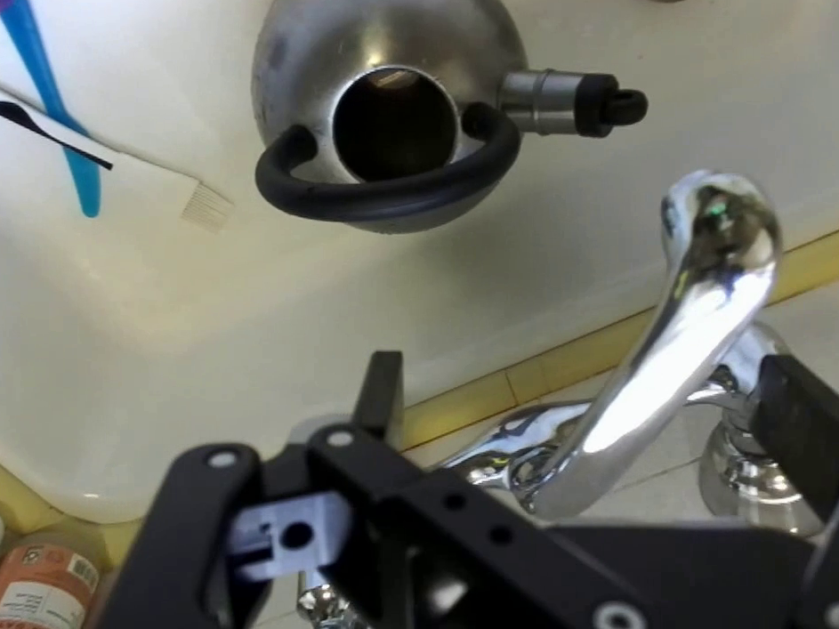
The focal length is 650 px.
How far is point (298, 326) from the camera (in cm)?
54.5
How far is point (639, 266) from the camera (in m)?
0.445
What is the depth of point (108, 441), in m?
0.513
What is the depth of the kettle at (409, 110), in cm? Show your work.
Real size ≈ 23.7 cm
Endpoints: (254, 110), (645, 110)
Size in the image = 645 - 254 = 391 px
Distance = focal length * real size / size in the image = 650 * 23.7 / 391 = 39.4 cm
